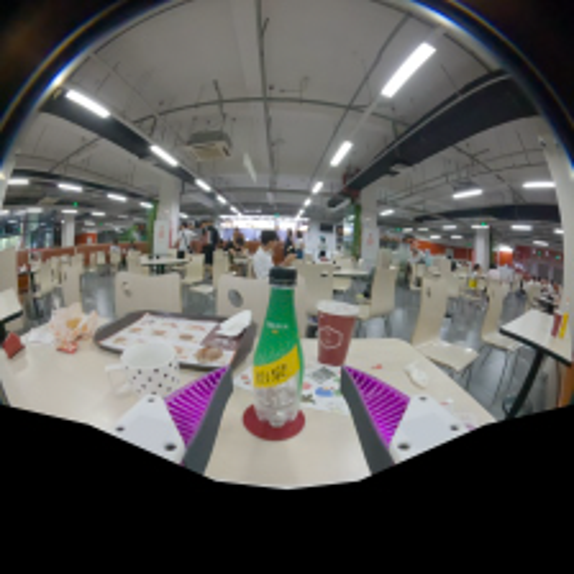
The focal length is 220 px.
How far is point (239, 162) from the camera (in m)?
5.262
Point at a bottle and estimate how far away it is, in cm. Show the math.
Pixel: (278, 362)
Edges: (257, 347), (298, 347)
Apparent size = 298 - 257 = 41 px
Real size: about 4.0 cm
Distance = focal length * real size / apparent size = 220 * 4.0 / 41 = 21.5 cm
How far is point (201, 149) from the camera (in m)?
3.486
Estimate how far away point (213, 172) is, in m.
5.851
